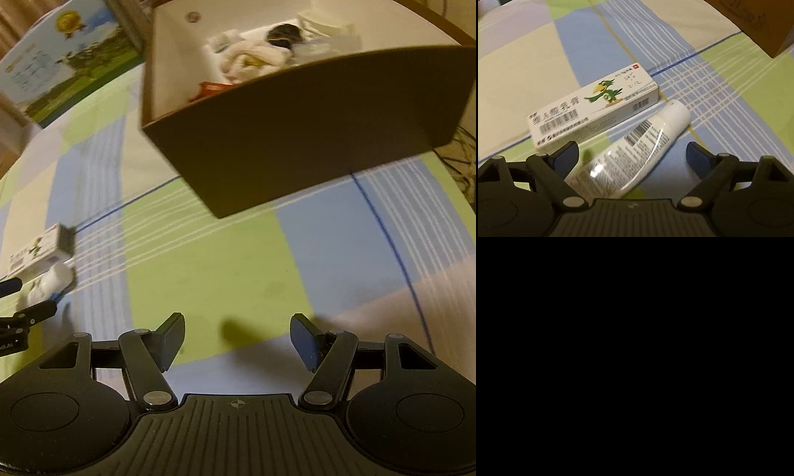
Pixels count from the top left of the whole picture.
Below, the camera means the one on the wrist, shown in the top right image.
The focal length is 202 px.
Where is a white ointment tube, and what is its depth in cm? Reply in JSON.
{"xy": [636, 148], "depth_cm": 16.2}
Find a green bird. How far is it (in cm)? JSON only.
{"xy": [606, 95], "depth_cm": 18.2}
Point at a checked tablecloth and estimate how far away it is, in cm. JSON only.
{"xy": [760, 97], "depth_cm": 20.3}
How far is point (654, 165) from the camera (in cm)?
15.8
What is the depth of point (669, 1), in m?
0.308
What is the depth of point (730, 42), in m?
0.253
